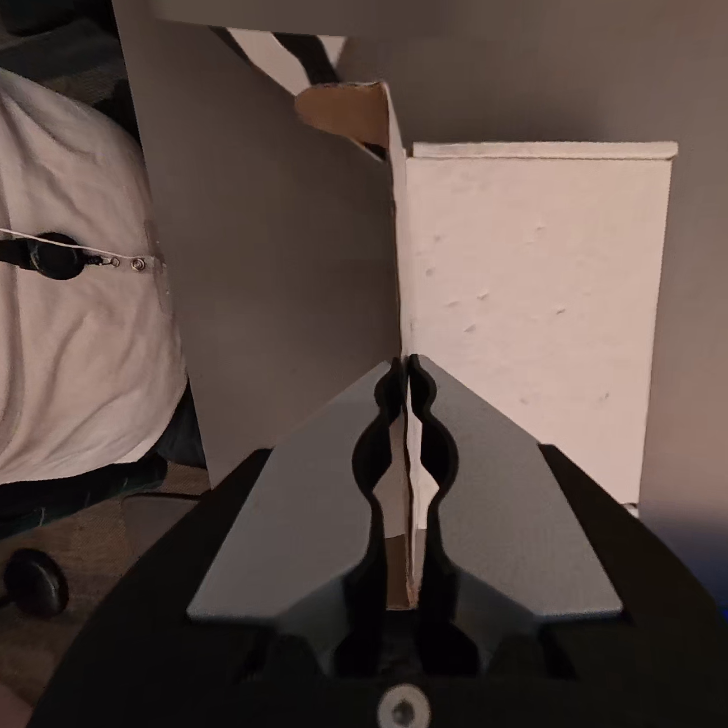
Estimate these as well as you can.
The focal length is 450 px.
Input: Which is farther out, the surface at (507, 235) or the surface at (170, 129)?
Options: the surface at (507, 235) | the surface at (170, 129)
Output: the surface at (170, 129)
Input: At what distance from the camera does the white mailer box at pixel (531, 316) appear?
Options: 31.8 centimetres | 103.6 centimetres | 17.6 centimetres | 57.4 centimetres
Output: 17.6 centimetres
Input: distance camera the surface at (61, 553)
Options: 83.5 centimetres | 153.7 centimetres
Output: 153.7 centimetres
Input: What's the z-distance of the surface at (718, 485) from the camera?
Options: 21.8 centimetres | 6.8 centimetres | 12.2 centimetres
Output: 21.8 centimetres
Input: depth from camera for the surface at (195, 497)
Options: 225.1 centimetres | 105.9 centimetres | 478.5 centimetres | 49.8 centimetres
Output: 49.8 centimetres
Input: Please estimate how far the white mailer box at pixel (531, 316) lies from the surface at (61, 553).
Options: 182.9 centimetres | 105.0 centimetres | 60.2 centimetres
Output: 182.9 centimetres
